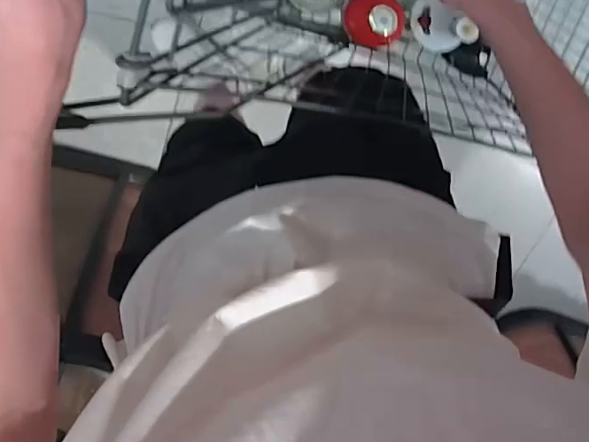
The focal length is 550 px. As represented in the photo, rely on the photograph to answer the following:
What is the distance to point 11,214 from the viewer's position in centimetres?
31.2

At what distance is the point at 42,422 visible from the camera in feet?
1.024

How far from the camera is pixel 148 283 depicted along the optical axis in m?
0.489

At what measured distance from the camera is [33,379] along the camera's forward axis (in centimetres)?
31.8

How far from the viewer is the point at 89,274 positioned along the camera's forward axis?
990 millimetres

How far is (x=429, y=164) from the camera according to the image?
0.594 metres
